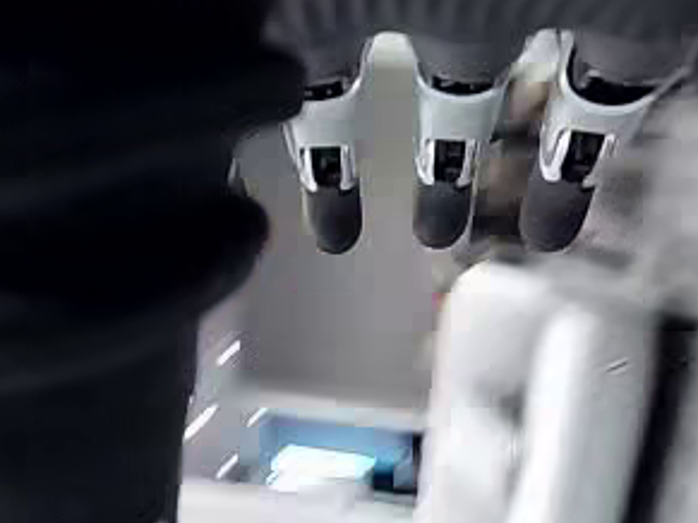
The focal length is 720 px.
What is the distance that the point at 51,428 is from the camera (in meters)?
0.060

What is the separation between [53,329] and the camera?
2.13 inches

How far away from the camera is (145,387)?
0.064 meters

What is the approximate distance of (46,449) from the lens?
6.1cm

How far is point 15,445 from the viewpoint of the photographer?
0.196 feet

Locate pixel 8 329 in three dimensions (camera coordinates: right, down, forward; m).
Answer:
(-0.025, 0.005, 0.053)

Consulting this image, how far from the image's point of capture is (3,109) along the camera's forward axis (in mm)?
48

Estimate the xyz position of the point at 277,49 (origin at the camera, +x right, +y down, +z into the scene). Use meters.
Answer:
(-0.006, -0.016, 0.062)

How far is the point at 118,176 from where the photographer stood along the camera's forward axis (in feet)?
0.181

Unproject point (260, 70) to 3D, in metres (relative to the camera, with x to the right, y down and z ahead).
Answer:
(-0.007, -0.014, 0.060)

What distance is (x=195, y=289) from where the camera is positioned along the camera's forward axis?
0.061 metres

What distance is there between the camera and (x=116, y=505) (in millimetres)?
67
